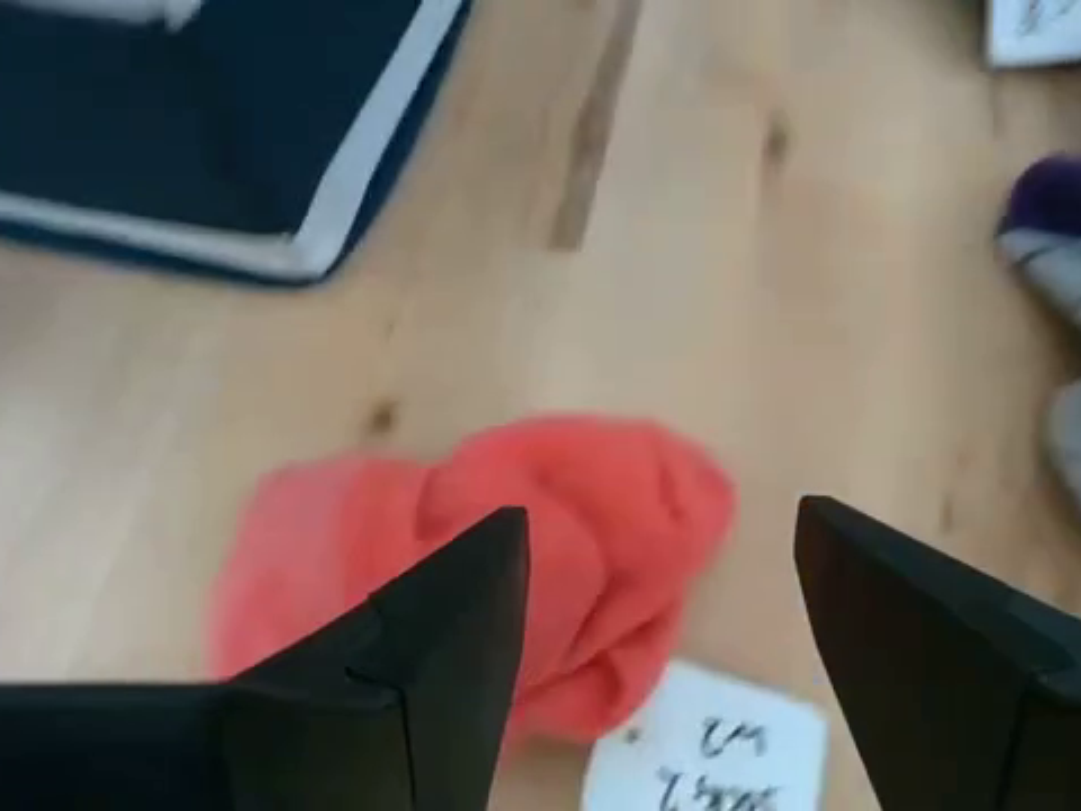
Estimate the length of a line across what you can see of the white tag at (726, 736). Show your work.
Physical size ≈ 4.5 cm
Opposite edges: (609, 736), (825, 736)
Size in pixels = 825 - 609 = 216 px
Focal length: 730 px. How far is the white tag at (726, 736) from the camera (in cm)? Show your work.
Depth = focal length × physical size / size in pixels = 730 × 4.5 / 216 = 15.2 cm
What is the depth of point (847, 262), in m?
0.203
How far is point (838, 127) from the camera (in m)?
0.224
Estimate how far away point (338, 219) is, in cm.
19.1
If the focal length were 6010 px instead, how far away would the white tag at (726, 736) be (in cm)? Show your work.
Depth = focal length × physical size / size in pixels = 6010 × 4.5 / 216 = 125.2 cm
